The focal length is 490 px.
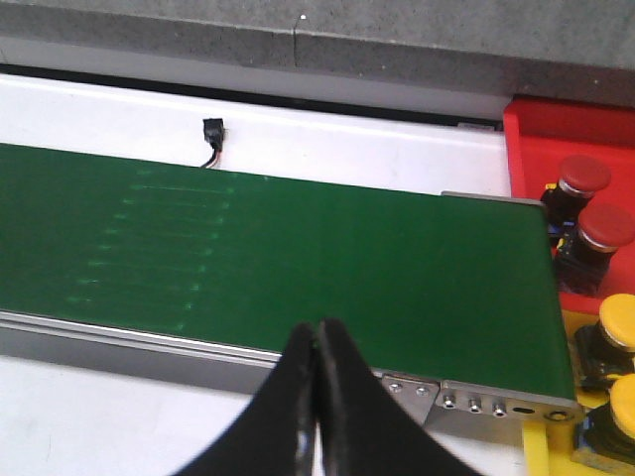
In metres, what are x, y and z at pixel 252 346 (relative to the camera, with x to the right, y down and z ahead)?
(-0.037, 0.072, 0.292)

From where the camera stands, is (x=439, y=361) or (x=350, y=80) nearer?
(x=439, y=361)

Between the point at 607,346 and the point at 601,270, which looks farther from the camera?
the point at 601,270

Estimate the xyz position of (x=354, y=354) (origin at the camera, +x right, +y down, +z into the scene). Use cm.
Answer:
(0.8, 2.5, 9.5)

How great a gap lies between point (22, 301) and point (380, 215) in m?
0.244

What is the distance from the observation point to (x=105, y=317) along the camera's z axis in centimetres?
30.4

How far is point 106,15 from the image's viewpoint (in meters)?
0.495

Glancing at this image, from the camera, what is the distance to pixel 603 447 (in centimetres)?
28.6

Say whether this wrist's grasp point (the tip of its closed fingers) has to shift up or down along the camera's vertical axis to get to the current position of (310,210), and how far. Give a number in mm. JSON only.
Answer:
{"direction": "up", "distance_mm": 44}

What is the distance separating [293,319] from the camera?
304mm

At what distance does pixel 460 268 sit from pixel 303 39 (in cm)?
27.8

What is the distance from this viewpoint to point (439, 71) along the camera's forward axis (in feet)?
1.554

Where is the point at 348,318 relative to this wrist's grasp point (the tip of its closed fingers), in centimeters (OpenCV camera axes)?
(1.8, 2.6, 18.7)

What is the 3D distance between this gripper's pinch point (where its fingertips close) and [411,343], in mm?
189

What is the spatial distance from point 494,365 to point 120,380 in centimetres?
25.3

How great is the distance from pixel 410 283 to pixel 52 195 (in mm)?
272

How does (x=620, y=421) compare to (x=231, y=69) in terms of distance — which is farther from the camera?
(x=231, y=69)

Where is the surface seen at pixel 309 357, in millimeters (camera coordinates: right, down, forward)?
(-1, 25, 93)

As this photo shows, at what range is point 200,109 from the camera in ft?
1.803

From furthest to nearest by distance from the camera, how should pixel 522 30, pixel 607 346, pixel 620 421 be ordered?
pixel 522 30, pixel 607 346, pixel 620 421

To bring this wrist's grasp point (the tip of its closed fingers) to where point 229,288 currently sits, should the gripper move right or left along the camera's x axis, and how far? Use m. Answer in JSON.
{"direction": "left", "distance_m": 0.058}

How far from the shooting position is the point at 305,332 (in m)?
0.105

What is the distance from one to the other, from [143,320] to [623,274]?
0.373 m

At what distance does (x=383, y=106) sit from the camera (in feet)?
1.769

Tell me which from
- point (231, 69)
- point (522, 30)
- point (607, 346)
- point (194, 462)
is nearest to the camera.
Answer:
point (194, 462)

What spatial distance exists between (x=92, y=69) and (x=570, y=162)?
0.512 meters

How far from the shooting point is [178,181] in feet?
1.242
